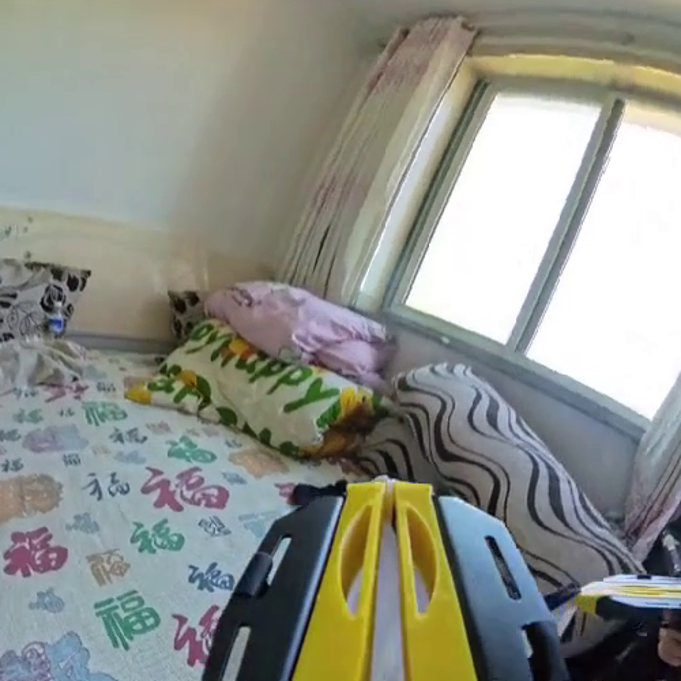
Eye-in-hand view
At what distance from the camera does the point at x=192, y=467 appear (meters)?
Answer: ~1.149 meters
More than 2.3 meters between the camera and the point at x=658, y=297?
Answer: no
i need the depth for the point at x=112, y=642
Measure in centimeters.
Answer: ~46.2 centimeters
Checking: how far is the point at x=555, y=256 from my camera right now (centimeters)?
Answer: ~171.1 centimeters
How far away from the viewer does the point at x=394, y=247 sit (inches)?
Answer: ~90.9 inches
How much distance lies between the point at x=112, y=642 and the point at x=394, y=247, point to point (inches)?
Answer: ~88.1 inches
